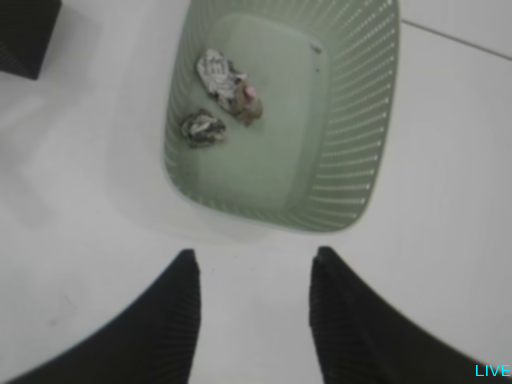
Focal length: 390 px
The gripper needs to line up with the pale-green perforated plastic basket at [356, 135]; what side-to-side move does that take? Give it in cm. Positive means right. 8.8
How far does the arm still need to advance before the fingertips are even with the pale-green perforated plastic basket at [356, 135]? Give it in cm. 20.6
